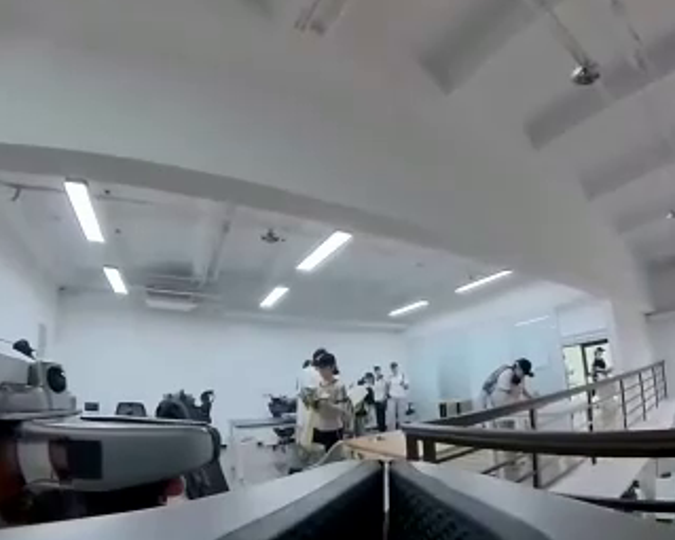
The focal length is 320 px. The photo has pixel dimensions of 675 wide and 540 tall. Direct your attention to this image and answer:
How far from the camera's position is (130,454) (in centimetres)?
12.6

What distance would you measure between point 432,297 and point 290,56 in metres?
5.196

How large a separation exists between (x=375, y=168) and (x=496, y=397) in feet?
11.617

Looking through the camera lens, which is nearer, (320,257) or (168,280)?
(320,257)

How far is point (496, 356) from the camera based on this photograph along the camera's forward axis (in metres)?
5.470

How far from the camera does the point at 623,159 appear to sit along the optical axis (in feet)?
10.843

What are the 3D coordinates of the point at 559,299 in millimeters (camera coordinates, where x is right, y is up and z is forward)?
(3926, -469, 4852)

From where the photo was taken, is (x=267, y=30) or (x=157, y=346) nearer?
(x=267, y=30)

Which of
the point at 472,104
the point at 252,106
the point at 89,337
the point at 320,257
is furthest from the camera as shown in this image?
the point at 89,337

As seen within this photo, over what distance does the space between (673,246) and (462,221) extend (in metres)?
6.079

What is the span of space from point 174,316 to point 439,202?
5.617m

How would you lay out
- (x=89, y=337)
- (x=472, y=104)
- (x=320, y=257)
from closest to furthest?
1. (x=472, y=104)
2. (x=320, y=257)
3. (x=89, y=337)

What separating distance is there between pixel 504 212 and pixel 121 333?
6383mm

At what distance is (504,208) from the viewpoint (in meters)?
2.568

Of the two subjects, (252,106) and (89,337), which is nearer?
(252,106)

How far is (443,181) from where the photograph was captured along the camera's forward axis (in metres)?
2.191

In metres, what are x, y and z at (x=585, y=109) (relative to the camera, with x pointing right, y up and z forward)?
(2.578, 1.818, 2.684)

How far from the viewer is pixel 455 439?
133.7 centimetres

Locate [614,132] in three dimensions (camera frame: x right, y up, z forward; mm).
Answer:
(3260, 1775, 2908)

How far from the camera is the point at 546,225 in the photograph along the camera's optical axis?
9.807 ft

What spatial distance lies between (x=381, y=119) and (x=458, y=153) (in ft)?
2.534

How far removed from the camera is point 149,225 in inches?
169.62

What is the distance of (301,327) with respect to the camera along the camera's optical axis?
22.736 ft
